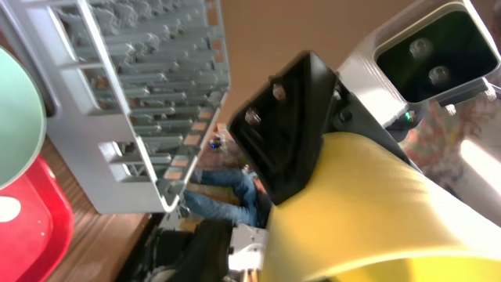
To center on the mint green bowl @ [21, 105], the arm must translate left.
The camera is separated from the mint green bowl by 216 millimeters.
